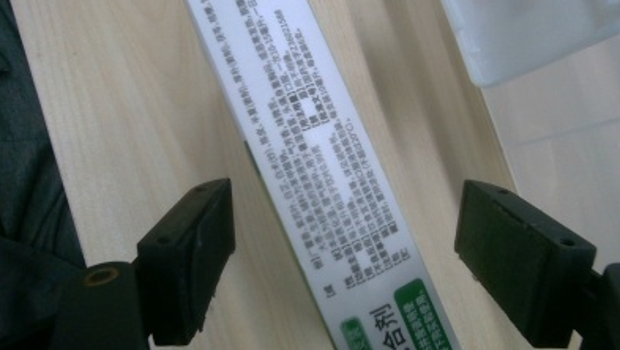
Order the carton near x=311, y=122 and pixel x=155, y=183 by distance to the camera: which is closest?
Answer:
the carton near x=311, y=122
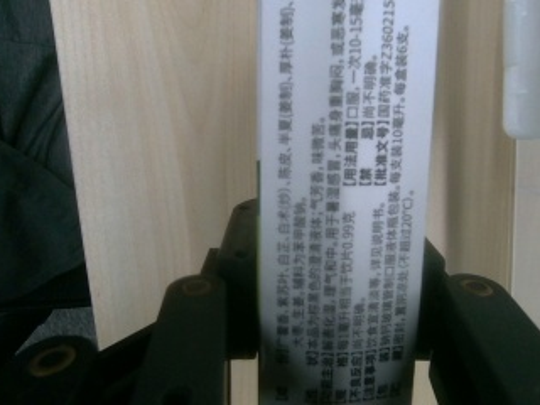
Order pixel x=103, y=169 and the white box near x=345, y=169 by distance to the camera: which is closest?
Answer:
the white box near x=345, y=169
